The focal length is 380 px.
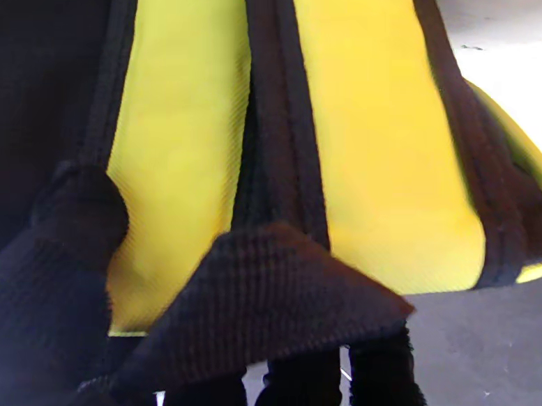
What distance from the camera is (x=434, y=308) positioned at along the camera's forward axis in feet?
1.394

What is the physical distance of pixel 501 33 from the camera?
27.0 cm

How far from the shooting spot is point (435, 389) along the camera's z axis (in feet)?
1.275

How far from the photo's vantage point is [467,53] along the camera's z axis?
0.295 meters
